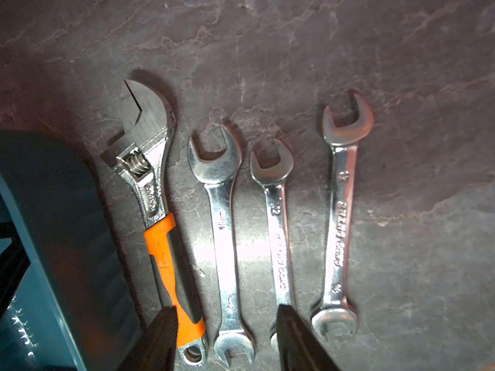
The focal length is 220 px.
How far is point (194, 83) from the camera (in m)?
0.14
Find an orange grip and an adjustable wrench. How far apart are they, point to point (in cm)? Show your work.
Orange grip: at (176, 285), depth ≈ 16.0 cm
Adjustable wrench: at (136, 155), depth ≈ 14.4 cm
Offset in the image plane ≈ 8.8 cm
Depth offset = 16.0 − 14.4 = 1.6 cm
Straight-line distance = √(offset in the image plane² + depth offset²) = √(8.8² + 1.6²) = 8.9 cm
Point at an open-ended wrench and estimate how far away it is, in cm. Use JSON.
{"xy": [215, 173], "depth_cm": 14.4}
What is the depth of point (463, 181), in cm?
12.3
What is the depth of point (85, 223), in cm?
15.0
